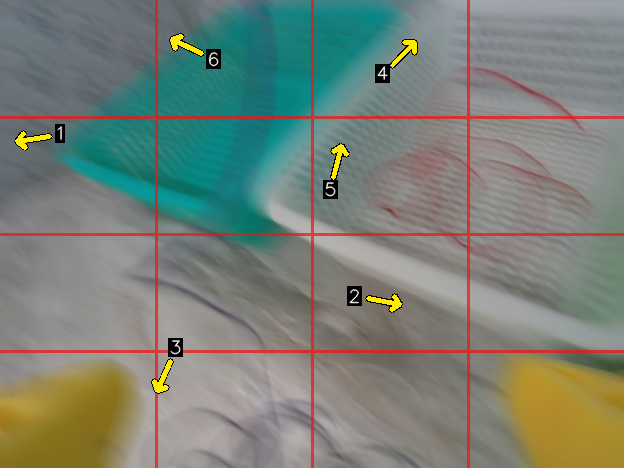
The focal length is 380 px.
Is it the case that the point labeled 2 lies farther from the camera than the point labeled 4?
No

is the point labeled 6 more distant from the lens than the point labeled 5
Yes

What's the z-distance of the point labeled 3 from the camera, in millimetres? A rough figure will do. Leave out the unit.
324

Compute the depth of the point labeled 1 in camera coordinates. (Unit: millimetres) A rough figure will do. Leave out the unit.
588

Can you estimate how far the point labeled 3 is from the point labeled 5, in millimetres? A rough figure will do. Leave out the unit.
268

